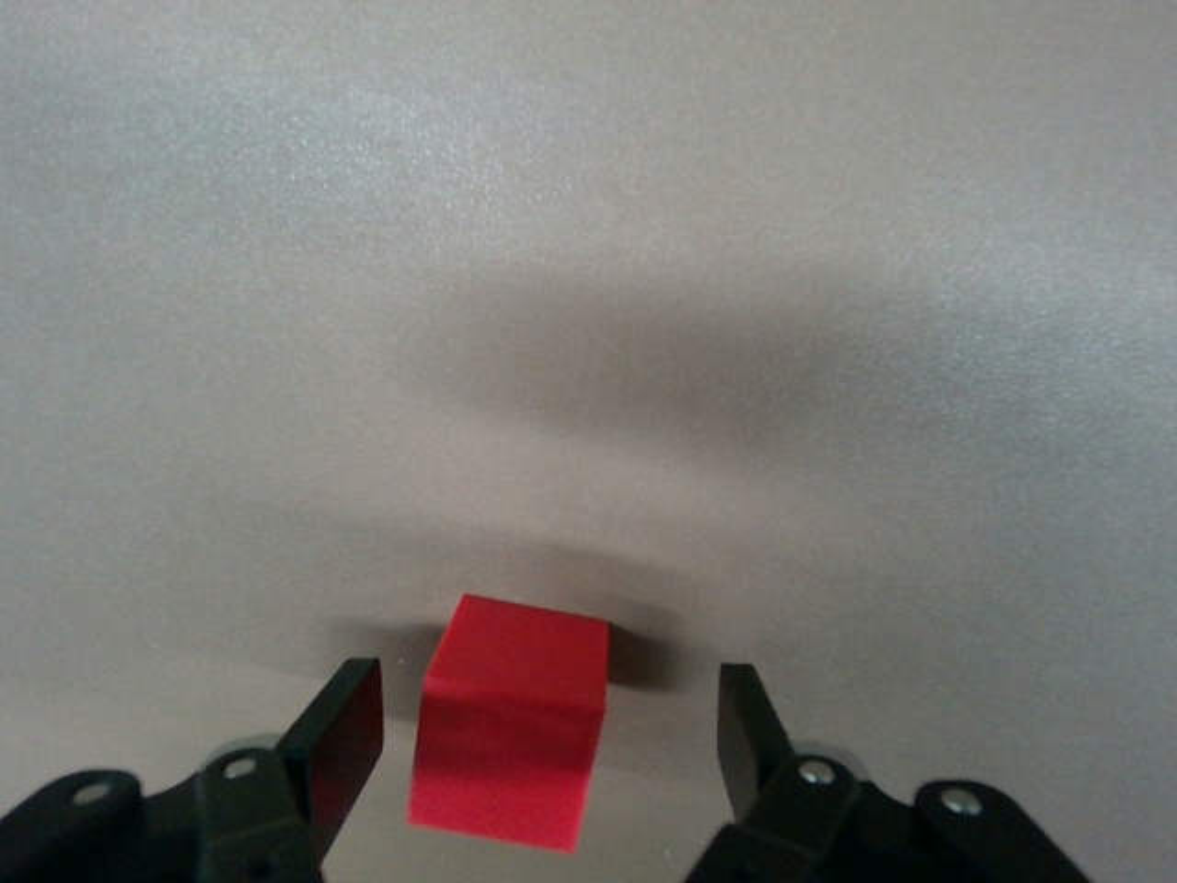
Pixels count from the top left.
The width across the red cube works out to 3.4cm.
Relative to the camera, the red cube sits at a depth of 13.3cm.
